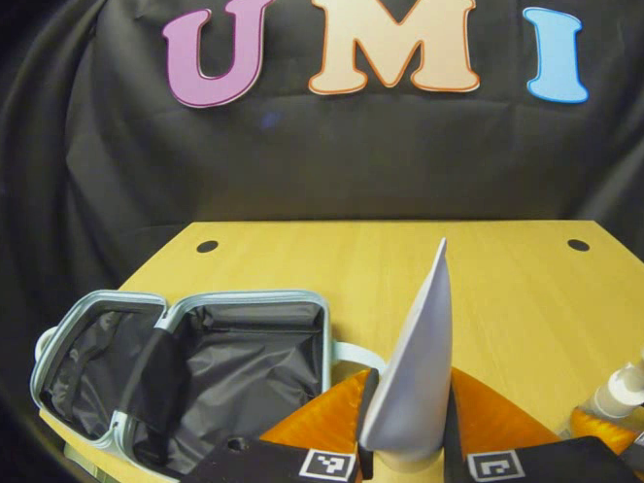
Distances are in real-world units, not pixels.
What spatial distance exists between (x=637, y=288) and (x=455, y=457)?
578 mm

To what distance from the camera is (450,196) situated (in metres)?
0.650

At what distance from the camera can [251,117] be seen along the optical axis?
2.024ft

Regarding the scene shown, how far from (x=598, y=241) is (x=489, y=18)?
61.8 centimetres

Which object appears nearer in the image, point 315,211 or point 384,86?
point 384,86

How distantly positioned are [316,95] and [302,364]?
542 mm

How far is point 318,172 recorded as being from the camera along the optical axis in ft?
2.215

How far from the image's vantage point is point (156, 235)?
0.868 meters

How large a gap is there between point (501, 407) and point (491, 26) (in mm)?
708

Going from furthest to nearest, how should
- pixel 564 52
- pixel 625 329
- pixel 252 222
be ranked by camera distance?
pixel 252 222, pixel 564 52, pixel 625 329

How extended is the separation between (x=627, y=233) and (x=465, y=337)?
60.8 cm

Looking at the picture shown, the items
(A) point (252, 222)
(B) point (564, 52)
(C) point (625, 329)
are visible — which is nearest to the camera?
(C) point (625, 329)

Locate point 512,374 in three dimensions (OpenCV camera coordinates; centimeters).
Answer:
(20.9, 18.1, 28.1)

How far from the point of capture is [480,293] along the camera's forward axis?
425 millimetres

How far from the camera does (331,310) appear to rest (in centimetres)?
45.7

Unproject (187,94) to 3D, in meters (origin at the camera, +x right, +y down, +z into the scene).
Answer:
(-0.339, -0.368, 0.600)

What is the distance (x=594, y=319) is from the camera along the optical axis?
1.016ft

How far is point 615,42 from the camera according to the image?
0.330 metres

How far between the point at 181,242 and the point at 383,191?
1.691 feet

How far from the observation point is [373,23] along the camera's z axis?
46.6 cm

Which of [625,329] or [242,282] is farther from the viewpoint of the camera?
[242,282]

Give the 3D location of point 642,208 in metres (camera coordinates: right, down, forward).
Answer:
(0.780, -0.102, 0.459)

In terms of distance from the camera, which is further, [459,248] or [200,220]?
[200,220]
